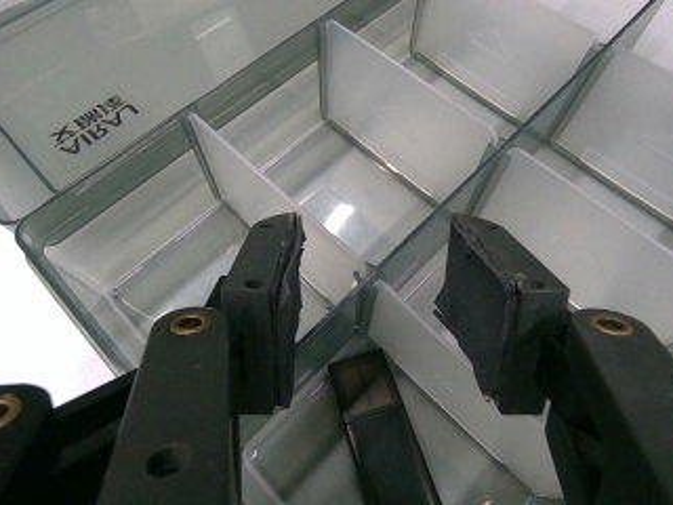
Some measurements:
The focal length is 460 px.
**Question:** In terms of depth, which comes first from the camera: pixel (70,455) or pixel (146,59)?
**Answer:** Pixel (70,455).

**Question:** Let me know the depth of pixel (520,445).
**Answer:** About 0.092 m.

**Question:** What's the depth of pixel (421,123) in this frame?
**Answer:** About 0.129 m.

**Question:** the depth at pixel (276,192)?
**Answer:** About 0.101 m.

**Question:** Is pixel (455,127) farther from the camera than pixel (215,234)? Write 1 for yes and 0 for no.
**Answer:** 0

